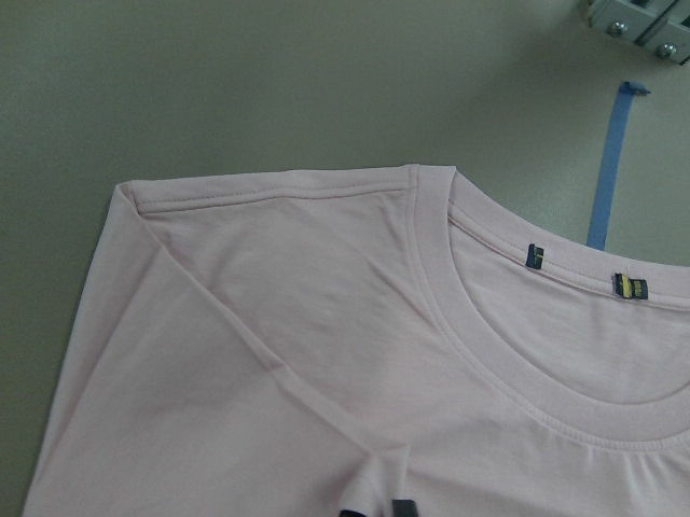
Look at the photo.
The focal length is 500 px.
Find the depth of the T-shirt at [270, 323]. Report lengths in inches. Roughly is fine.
9 inches or so.
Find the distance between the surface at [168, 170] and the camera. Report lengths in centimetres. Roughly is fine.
Approximately 23 centimetres.
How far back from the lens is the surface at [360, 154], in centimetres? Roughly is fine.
It's 25 centimetres away.
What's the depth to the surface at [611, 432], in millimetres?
I'd say 227 millimetres.
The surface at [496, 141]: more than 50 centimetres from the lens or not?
No
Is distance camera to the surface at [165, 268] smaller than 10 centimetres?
No
